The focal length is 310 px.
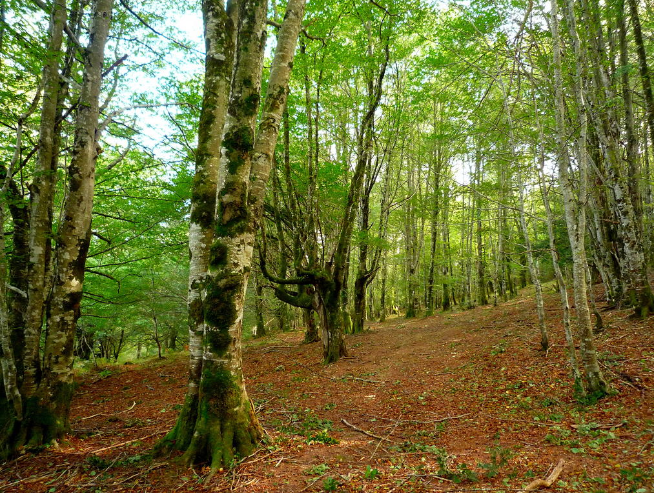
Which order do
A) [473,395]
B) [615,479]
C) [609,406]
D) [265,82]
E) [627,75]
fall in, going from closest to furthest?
[615,479] → [609,406] → [473,395] → [627,75] → [265,82]

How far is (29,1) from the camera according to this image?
4.38 metres

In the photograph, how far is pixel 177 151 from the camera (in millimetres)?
8703

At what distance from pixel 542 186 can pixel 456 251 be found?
49.5 feet

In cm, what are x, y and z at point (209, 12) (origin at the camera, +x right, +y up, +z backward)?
(-170, 338, -447)

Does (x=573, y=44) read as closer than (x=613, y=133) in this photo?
Yes

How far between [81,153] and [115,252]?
658cm

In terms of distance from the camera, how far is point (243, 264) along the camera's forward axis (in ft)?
12.0

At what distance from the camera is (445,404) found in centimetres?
561

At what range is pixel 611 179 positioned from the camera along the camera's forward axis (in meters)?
7.37

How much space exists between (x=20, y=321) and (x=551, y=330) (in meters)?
12.3

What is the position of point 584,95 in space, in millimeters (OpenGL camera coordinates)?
(5812, 3401, -6973)

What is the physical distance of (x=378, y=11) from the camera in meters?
8.59

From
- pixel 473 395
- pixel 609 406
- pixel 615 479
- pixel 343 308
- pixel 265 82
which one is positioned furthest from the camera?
pixel 343 308

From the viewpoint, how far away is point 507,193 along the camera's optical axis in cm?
1276

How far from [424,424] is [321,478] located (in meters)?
2.33

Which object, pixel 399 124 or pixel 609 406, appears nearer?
pixel 609 406

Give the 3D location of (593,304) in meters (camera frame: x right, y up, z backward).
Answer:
(6.56, -1.42, -7.60)

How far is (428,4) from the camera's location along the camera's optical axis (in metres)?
8.42

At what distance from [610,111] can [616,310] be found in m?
5.36

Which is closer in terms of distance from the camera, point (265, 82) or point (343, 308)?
point (265, 82)

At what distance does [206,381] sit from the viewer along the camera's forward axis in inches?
139

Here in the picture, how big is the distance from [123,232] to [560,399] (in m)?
11.2
